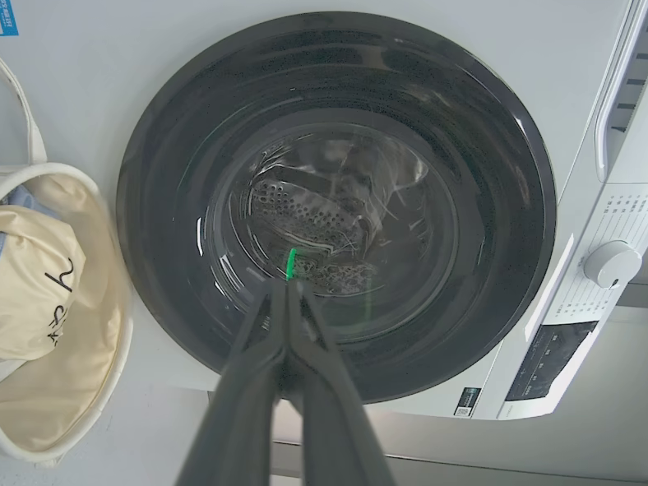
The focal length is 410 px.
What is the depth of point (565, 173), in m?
0.415
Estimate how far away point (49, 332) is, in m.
0.436
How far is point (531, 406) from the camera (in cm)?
61.8
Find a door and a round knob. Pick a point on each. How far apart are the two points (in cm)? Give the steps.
Door: at (340, 207), depth ≈ 51.3 cm
Round knob: at (611, 265), depth ≈ 46.2 cm
Gap in the image plane ≈ 32.1 cm
Depth gap = 51.3 - 46.2 = 5.1 cm
Total distance = √(gap in the image plane² + depth gap²) = √(32.1² + 5.1²) = 32.5 cm
